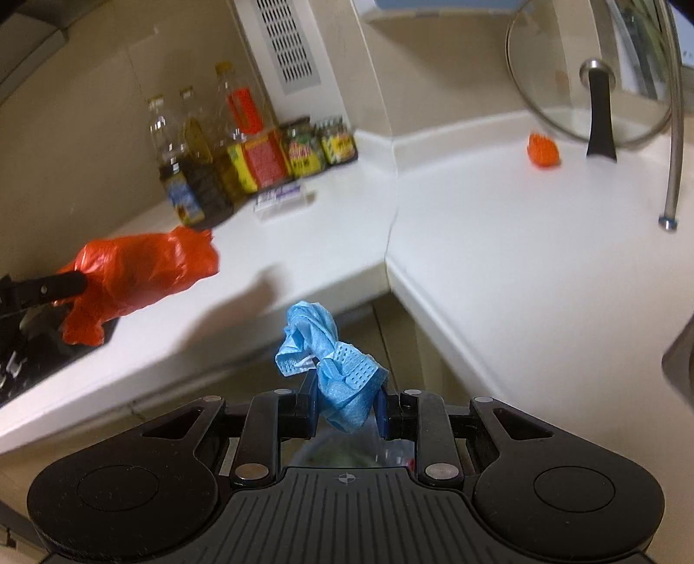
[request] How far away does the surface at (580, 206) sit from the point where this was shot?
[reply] Estimated at 30.1 cm.
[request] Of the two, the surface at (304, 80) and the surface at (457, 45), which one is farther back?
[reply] Farther: the surface at (304, 80)
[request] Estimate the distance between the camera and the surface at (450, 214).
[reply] I'd estimate 36.0 cm.
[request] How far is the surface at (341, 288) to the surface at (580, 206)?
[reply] About 30.3 cm, straight-line.
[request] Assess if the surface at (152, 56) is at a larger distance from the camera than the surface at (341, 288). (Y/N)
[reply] Y
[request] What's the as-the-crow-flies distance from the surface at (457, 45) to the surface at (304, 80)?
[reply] About 32.5 cm apart.
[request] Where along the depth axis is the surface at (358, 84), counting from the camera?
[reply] Looks like 48.6 cm.
